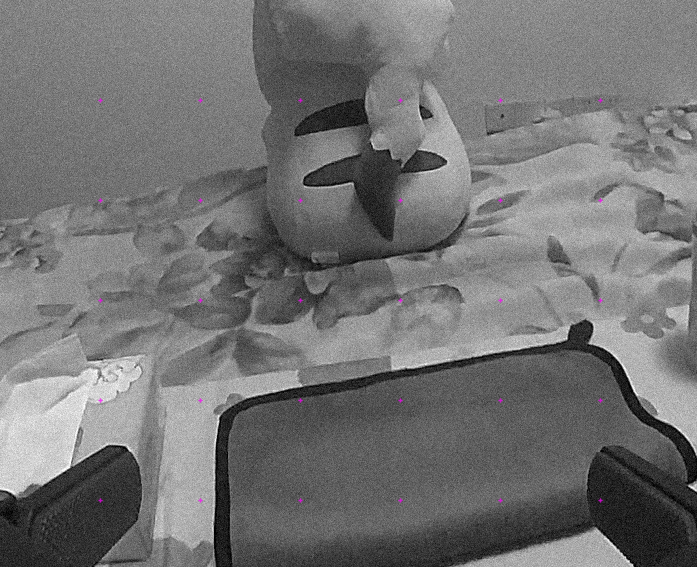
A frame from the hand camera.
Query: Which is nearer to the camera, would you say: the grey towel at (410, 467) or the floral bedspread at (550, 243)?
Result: The grey towel
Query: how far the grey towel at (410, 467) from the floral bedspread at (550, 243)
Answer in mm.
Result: 401 mm
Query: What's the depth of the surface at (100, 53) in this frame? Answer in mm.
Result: 1547 mm
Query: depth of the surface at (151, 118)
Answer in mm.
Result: 1642 mm
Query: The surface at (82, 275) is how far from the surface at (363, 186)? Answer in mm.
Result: 363 mm
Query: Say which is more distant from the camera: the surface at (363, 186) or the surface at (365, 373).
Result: The surface at (363, 186)
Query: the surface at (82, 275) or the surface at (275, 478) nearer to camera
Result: The surface at (275, 478)
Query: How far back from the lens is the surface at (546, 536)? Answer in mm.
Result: 382 mm
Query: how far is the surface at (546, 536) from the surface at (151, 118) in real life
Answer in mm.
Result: 1505 mm
